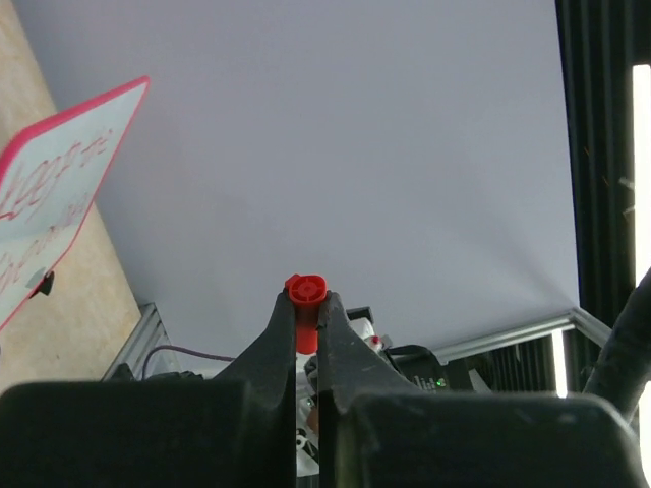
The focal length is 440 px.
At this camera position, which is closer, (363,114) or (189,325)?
(363,114)

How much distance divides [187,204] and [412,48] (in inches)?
20.67

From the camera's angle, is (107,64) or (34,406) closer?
(34,406)

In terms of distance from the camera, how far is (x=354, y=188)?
89.1 centimetres

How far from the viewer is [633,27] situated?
2.128 metres

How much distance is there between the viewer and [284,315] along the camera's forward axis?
11.7cm

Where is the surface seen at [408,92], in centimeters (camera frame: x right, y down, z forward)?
(15.6, -28.9, 83.8)

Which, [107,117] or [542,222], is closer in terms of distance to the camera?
[107,117]

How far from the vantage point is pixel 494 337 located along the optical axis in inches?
40.61

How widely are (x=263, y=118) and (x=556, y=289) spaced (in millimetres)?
747

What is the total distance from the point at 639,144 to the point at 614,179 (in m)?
0.406

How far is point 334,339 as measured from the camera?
10.0cm

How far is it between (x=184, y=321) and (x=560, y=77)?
91.3cm

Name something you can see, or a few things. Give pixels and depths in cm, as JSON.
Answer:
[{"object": "red marker cap", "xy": [306, 305], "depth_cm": 12.8}]

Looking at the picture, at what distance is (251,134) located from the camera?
0.843m

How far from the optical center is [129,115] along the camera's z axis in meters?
0.526

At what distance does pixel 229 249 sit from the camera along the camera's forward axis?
0.914 meters

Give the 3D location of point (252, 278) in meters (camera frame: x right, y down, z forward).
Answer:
(-0.157, 0.073, 0.939)
